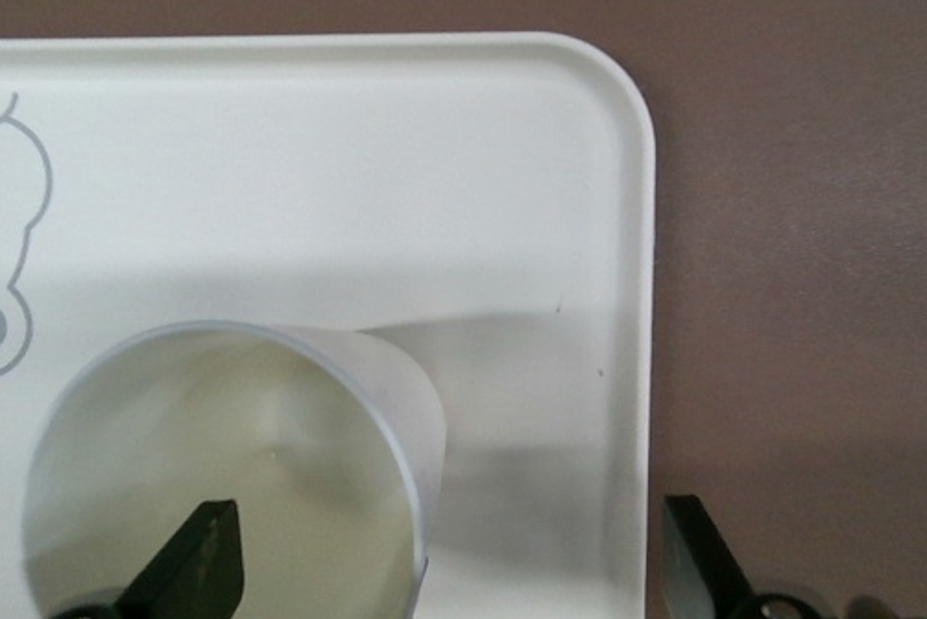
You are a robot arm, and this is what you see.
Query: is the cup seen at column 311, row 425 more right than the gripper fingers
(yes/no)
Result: No
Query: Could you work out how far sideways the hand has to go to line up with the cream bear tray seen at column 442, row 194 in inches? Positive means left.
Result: +0.2
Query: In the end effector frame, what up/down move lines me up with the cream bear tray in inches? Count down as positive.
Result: -2.7
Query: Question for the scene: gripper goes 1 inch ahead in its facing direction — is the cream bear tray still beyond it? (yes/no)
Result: Yes
